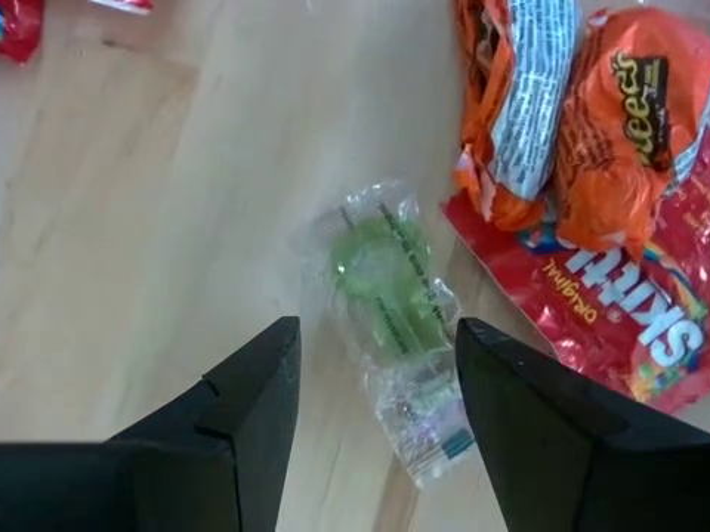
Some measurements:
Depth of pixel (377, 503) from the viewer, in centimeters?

13.5 centimeters.

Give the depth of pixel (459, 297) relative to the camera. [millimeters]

137 millimeters.

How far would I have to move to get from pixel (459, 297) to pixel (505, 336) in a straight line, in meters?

0.044 meters.

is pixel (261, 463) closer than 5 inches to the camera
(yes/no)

Yes.

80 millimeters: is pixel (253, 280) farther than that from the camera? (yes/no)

Yes.

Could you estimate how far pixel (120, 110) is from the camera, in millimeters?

144 millimeters.

